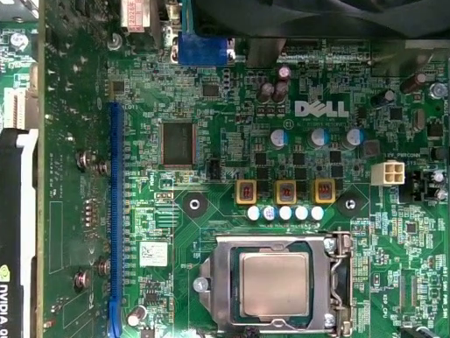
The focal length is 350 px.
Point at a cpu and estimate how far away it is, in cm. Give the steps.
Pixel: (275, 285)
Opposite edges: (241, 286), (308, 286)
Span in the image = 308 - 241 = 67 px
Actual span ≈ 3.1 cm
Depth = focal length * actual span / span in the image = 350 * 3.1 / 67 = 16.2 cm
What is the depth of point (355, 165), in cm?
16.8
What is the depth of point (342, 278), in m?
0.166
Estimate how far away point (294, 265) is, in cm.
16.1
